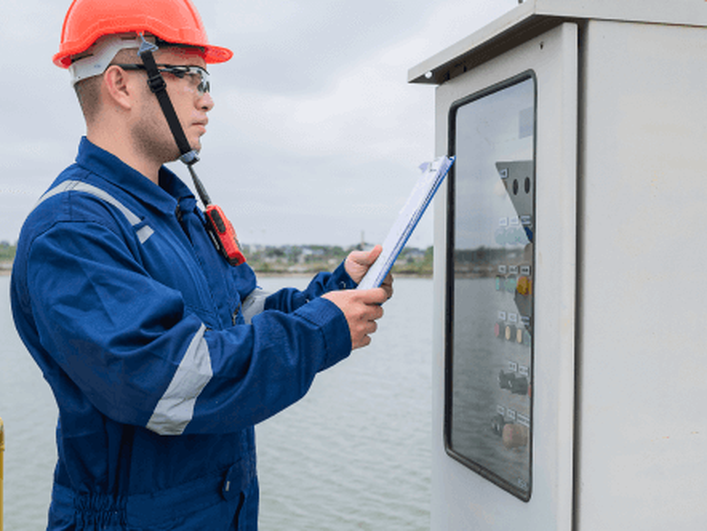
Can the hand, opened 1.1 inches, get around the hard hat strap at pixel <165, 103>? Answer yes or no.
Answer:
yes
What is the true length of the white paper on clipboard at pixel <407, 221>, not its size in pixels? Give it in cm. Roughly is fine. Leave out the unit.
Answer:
26
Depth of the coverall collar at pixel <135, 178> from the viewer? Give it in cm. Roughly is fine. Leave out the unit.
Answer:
142
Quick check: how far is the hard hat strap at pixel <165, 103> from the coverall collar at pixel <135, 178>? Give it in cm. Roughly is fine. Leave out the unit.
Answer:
14
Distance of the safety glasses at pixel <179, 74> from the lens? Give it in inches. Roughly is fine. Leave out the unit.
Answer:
58
